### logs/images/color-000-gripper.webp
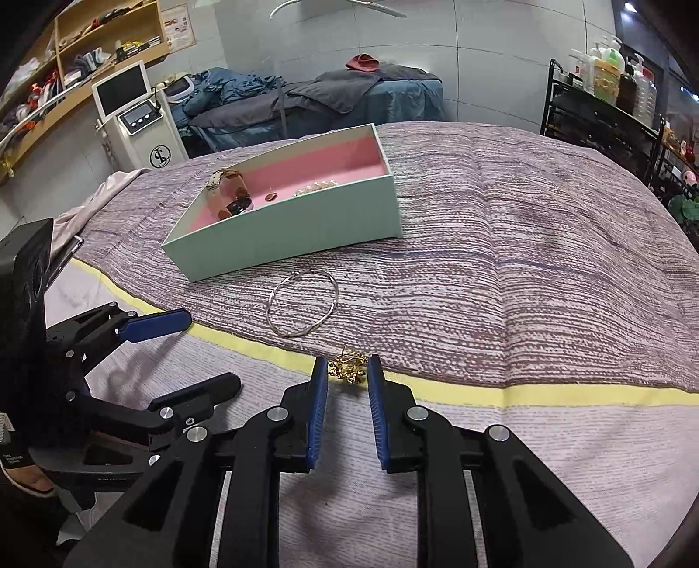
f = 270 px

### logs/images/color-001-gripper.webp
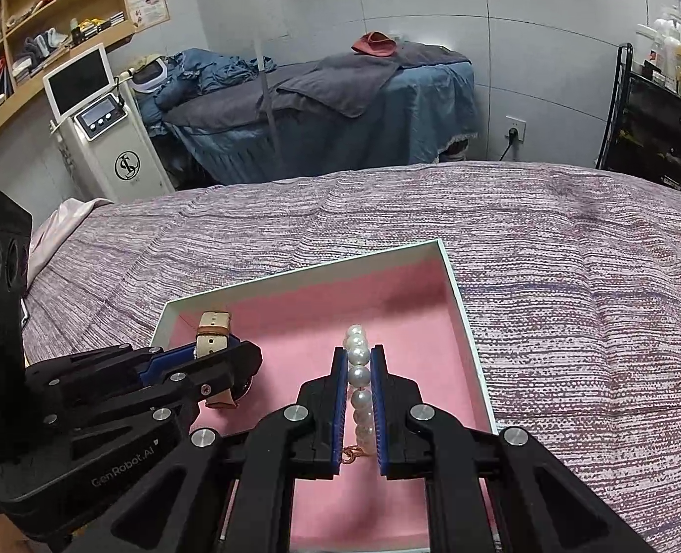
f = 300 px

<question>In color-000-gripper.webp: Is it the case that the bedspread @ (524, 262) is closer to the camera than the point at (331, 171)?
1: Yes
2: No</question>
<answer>1</answer>
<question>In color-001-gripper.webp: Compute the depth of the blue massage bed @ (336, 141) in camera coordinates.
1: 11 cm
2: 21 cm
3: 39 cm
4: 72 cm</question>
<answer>4</answer>
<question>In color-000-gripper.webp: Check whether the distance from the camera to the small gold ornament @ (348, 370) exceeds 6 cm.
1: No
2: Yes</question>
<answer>2</answer>
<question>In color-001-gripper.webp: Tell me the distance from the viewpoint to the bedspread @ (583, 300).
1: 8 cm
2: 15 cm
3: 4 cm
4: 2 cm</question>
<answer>2</answer>
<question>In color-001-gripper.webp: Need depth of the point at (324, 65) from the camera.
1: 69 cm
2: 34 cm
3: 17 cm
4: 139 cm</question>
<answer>1</answer>
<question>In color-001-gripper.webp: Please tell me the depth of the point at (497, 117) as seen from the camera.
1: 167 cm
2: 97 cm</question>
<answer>2</answer>
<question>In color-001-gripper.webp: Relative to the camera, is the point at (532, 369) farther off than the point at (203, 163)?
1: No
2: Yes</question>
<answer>1</answer>
